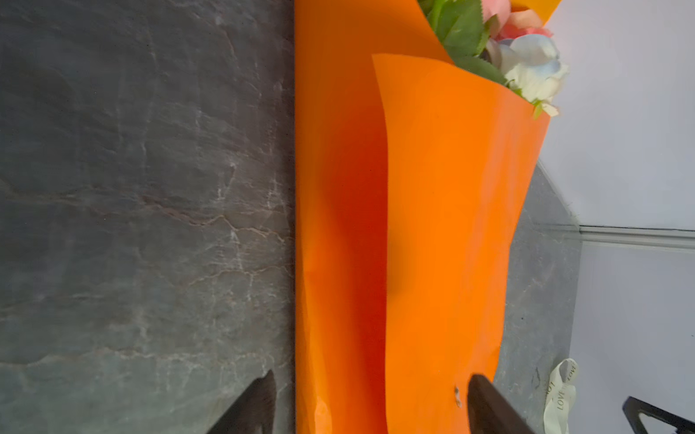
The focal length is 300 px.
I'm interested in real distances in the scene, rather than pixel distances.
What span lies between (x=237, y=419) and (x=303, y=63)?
139mm

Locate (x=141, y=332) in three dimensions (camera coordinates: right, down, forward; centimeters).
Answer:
(-8.2, 4.4, 12.4)

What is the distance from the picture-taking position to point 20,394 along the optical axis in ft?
0.34

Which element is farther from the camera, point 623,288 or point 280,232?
point 623,288

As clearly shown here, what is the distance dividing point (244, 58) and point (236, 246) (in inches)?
3.33

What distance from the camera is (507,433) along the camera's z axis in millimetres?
66

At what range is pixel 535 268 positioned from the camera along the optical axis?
1.438ft

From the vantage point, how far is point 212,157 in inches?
5.51

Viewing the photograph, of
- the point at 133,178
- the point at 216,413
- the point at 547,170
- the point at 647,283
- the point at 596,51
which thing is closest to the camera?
the point at 133,178

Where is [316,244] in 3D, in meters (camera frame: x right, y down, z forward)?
(-0.015, 0.013, 0.148)

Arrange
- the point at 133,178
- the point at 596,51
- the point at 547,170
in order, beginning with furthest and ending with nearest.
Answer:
1. the point at 547,170
2. the point at 596,51
3. the point at 133,178

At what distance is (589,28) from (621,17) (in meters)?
0.02

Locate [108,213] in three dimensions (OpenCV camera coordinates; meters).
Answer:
(-0.089, -0.001, 0.117)

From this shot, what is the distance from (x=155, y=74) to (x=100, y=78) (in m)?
0.02

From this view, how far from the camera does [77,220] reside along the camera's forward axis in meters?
0.11

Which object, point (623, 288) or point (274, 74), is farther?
point (623, 288)

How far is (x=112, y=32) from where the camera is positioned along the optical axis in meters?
0.12

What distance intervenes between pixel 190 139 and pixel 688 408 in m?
0.89

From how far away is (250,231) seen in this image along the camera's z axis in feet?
0.50

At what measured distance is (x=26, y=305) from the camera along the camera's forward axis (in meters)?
0.10

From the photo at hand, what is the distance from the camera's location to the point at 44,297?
0.11 m

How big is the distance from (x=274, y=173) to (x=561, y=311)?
2.084 ft

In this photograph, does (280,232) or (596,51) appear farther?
(596,51)
